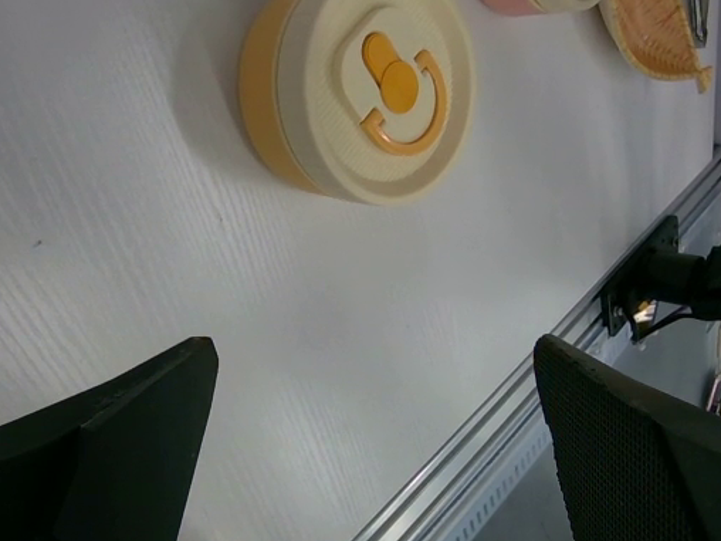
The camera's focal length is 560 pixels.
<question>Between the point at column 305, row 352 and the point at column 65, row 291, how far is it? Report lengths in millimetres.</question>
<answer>They're about 147 millimetres apart.</answer>
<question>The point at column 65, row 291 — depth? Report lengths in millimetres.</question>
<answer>Estimated at 248 millimetres.</answer>
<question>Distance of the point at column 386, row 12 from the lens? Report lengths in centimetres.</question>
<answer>25.9 centimetres or so.</answer>
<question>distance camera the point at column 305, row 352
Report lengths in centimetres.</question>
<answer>I'd say 34.9 centimetres.</answer>
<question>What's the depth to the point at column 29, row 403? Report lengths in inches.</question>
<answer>I'd estimate 9.7 inches.</answer>
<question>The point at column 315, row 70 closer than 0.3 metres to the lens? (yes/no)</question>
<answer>yes</answer>
